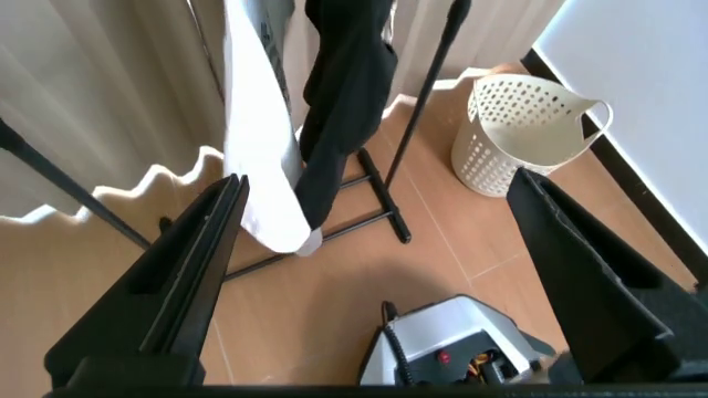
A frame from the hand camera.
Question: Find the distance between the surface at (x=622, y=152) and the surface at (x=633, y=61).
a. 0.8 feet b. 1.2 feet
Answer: b

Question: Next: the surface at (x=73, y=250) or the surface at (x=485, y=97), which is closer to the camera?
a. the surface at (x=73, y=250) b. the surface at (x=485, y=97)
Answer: a

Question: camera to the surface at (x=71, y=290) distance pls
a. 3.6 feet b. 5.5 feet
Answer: a

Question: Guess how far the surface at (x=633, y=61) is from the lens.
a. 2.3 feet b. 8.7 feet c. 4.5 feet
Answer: c

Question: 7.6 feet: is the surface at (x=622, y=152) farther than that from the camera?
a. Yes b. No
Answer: b

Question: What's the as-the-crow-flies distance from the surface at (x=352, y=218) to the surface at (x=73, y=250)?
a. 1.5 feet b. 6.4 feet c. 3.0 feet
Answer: c

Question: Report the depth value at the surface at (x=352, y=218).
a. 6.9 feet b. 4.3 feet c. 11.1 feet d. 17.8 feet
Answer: b

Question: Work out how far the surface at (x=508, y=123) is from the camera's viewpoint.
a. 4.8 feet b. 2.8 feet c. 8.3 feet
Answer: a

